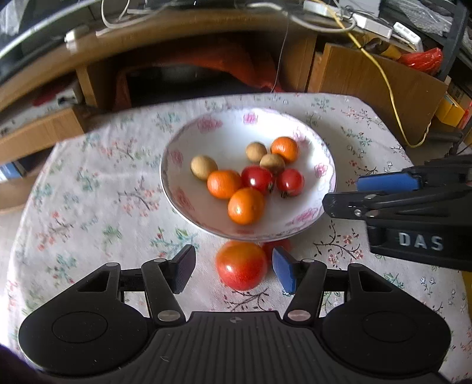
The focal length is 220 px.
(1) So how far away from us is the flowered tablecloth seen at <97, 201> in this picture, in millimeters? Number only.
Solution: 222
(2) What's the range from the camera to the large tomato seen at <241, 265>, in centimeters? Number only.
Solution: 15.7
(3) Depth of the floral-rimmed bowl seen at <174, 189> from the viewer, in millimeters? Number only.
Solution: 206
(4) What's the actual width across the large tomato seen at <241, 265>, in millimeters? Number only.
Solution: 41
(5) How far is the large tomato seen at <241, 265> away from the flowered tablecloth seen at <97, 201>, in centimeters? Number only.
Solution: 18.3
